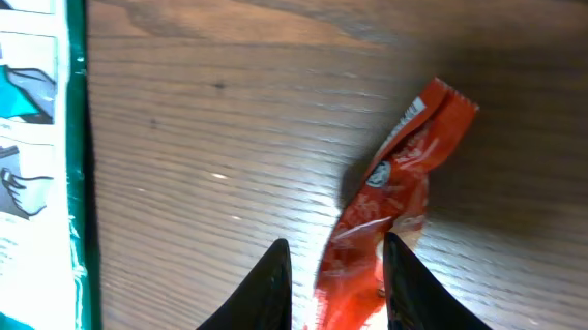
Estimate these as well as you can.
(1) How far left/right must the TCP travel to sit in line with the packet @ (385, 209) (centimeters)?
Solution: 1.6 cm right.
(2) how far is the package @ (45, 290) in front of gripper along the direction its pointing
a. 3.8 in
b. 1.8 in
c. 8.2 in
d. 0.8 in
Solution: b
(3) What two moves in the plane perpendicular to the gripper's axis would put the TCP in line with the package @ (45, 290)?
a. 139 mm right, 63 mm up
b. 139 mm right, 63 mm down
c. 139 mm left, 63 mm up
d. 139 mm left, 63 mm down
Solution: d
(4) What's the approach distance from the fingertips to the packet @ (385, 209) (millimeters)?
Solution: 6 mm.
